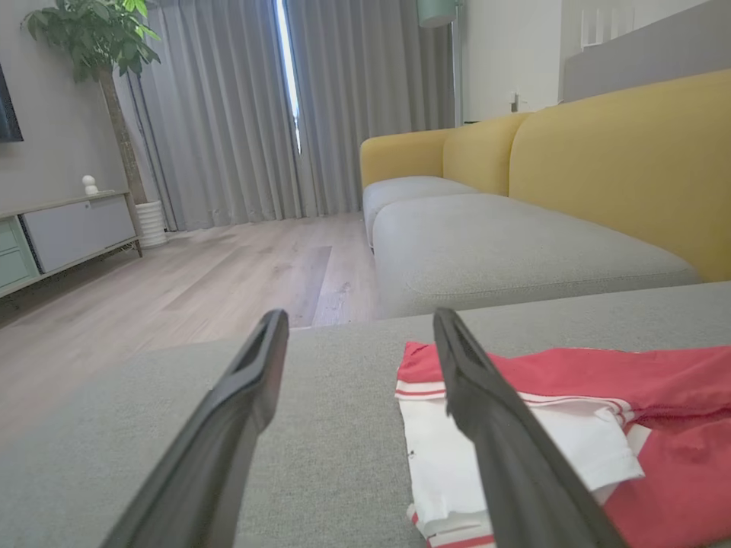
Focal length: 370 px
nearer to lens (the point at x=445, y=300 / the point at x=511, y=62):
point at x=445, y=300
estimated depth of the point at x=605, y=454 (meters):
0.202
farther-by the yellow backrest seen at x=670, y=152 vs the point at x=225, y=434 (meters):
0.693
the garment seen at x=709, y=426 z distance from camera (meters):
0.220
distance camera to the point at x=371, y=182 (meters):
2.819
